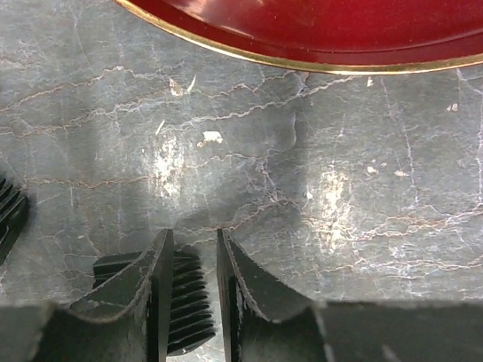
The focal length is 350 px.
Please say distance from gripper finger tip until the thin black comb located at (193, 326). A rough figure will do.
4cm

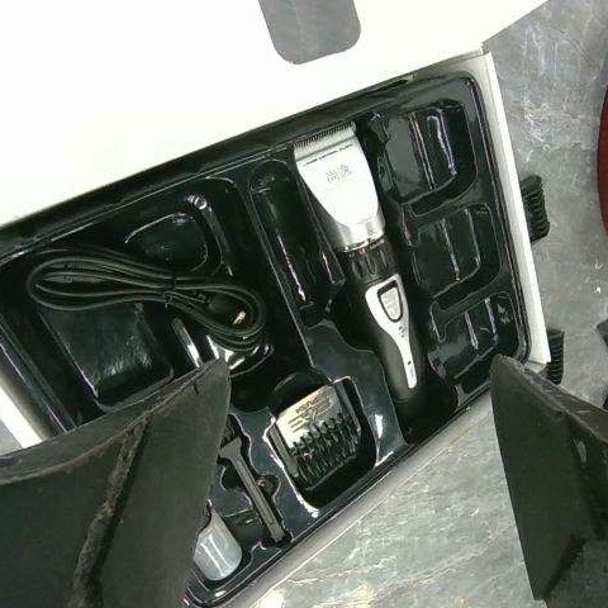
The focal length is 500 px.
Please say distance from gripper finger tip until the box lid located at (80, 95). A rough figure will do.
13cm

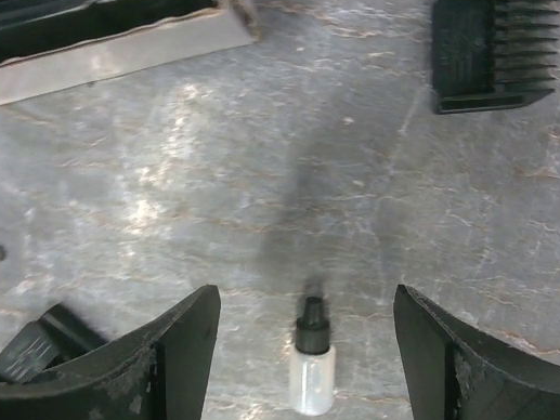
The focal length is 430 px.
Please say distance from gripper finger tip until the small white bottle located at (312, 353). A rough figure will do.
5cm

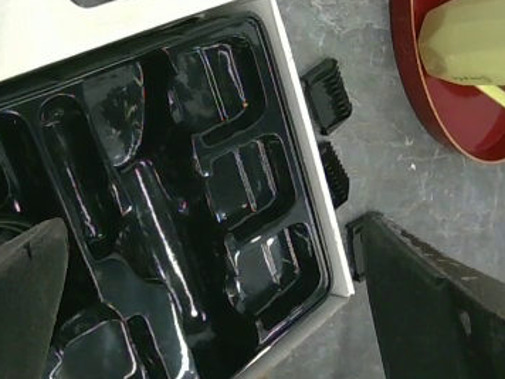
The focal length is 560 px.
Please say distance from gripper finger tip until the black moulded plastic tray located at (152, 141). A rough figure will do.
16cm

